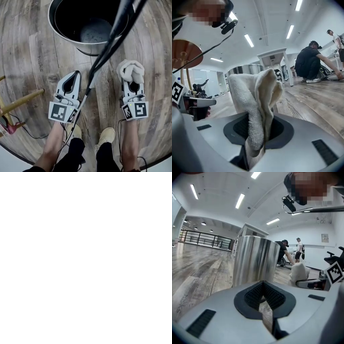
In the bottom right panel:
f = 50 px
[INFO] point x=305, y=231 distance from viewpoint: 93 inches
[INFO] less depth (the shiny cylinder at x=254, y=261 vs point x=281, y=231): The shiny cylinder at x=254, y=261
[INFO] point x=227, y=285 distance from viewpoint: 11 inches
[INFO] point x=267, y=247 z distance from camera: 7 inches
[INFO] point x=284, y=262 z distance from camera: 56 inches
